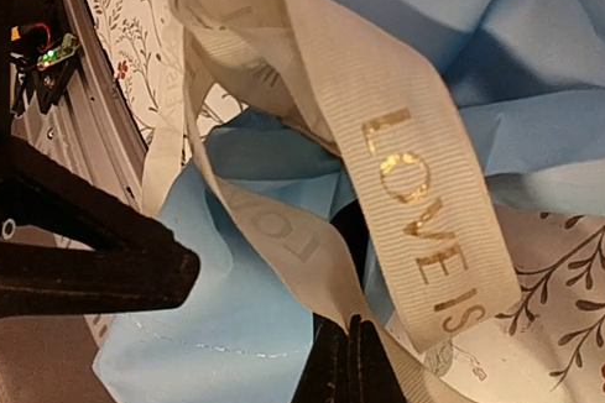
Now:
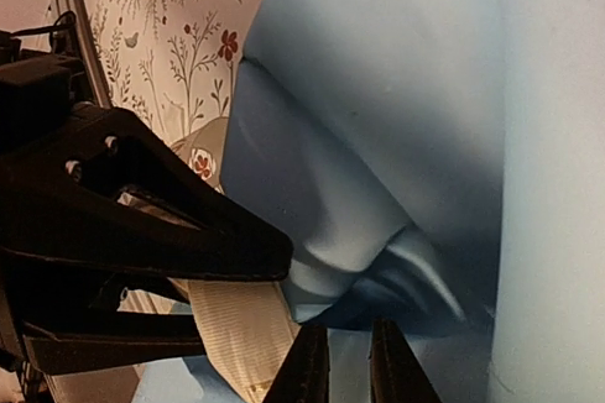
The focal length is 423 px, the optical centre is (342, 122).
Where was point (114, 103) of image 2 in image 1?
[100, 34]
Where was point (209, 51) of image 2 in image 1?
out of view
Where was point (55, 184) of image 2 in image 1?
moved
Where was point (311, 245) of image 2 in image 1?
[411, 6]
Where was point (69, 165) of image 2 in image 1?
moved
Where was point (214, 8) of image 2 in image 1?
out of view
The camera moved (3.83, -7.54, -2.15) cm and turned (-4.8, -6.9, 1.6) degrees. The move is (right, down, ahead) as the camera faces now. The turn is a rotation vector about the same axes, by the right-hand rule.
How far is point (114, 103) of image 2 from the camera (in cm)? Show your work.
Match in image 1: (100, 34)
Lens distortion: too large to triangulate
Depth ≈ 33.5 cm
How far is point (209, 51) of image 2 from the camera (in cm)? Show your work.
Match in image 1: out of view, so can't triangulate
Depth ≈ 25.7 cm
